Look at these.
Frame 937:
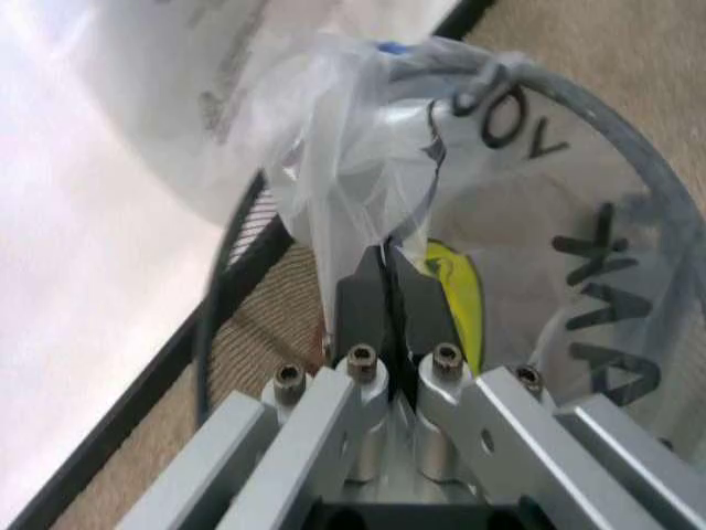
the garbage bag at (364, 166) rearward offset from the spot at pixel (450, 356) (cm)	7
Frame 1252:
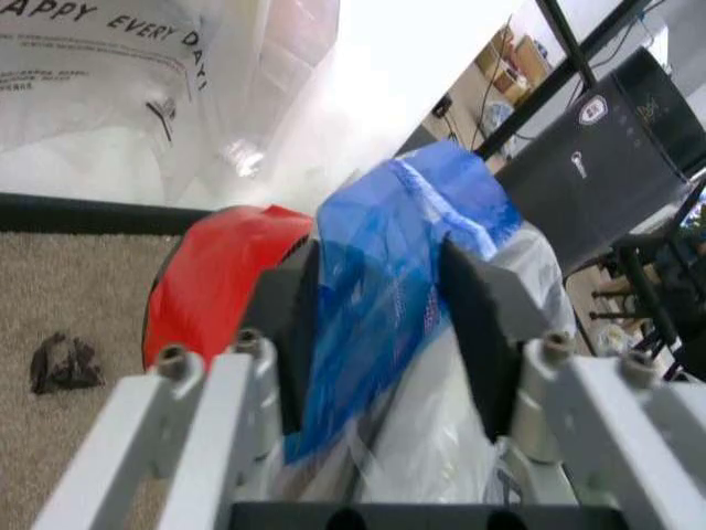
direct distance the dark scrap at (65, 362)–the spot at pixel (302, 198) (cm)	41
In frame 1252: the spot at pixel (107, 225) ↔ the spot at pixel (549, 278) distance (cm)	55
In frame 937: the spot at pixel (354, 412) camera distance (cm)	8
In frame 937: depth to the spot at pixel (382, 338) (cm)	10
